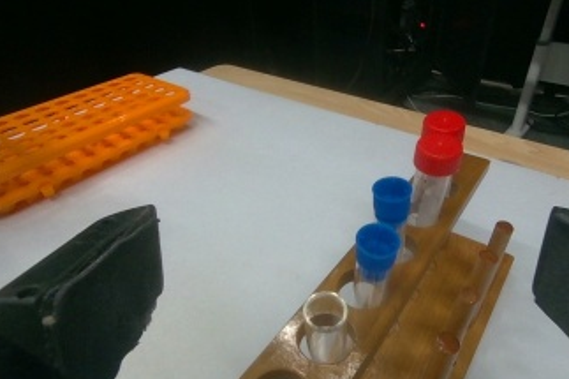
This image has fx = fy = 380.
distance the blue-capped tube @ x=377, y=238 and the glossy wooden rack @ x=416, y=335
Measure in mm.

110 mm

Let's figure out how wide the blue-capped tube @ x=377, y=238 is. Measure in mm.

13 mm

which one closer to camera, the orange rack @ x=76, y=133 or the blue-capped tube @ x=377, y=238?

the blue-capped tube

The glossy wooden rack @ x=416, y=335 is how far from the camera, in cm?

22.7 cm

